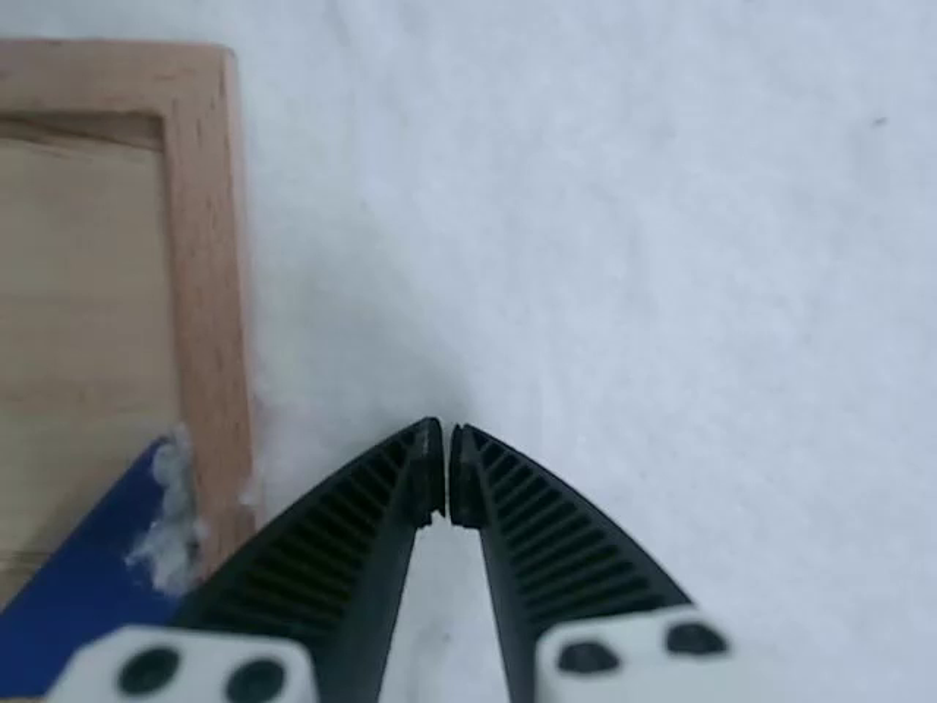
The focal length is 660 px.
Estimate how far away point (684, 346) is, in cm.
12.8
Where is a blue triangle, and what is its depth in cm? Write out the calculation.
Position in the image: (88, 585)
Edges: (56, 549), (136, 622)
Apparent span = √((136 − 56)² + (622 − 549)²) = 108 px
True span ≈ 1.8 cm
Distance = focal length × true span / apparent span = 660 × 1.8 / 108 = 11.0 cm
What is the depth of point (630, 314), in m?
0.125
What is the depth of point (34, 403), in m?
0.107
